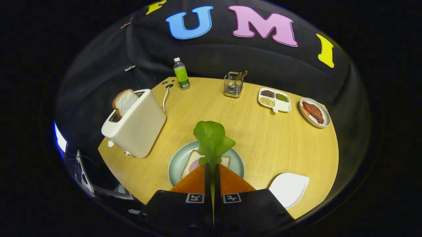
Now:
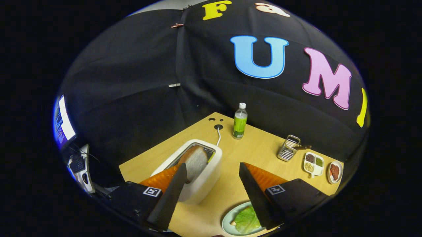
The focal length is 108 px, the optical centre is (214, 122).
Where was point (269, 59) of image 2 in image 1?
[197, 22]
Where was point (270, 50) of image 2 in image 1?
[197, 16]
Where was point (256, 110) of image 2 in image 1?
[199, 63]
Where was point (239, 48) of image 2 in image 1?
[173, 23]
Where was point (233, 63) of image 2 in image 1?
[170, 35]
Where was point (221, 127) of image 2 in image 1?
[171, 85]
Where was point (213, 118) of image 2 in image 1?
[166, 81]
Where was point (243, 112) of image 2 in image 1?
[180, 64]
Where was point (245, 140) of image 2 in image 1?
[192, 88]
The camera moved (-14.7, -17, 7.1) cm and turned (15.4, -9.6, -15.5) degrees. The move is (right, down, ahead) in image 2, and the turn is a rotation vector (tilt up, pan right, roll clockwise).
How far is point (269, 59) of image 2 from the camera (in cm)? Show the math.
In image 1: (197, 22)
Lens distortion: too large to triangulate
Depth ≈ 41.9 cm
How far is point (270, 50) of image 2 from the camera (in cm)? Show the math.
In image 1: (197, 16)
Lens distortion: too large to triangulate
Depth ≈ 38.2 cm
